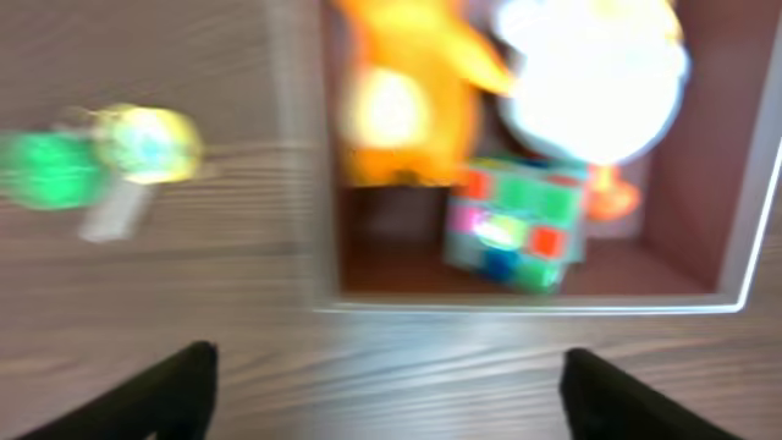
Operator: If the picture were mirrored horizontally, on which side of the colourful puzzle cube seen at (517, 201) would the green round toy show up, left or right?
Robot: right
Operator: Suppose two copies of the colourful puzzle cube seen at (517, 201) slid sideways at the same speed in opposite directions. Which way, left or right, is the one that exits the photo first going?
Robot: right
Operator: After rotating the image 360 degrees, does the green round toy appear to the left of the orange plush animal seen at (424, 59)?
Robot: yes
